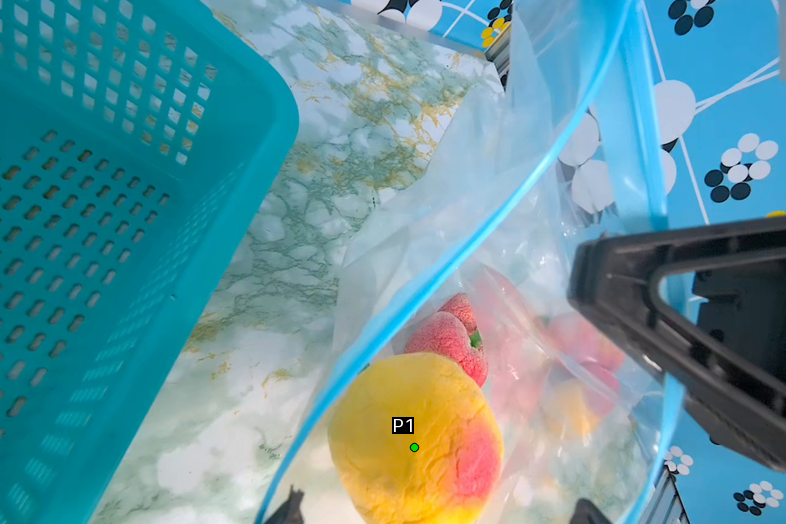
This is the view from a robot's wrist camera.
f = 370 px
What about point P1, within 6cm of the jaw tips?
Yes

